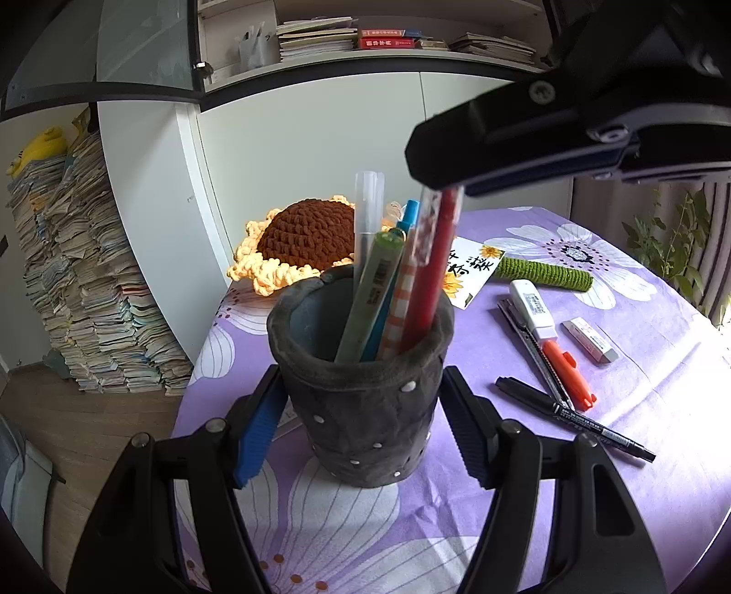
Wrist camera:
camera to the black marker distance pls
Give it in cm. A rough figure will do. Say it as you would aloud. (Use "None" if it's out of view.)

Thirteen centimetres

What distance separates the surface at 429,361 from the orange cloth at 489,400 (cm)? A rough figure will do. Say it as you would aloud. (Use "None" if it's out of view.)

None

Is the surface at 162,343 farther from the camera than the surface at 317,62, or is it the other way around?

The surface at 162,343

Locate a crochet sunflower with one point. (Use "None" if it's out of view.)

306,238

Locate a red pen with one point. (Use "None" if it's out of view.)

430,270

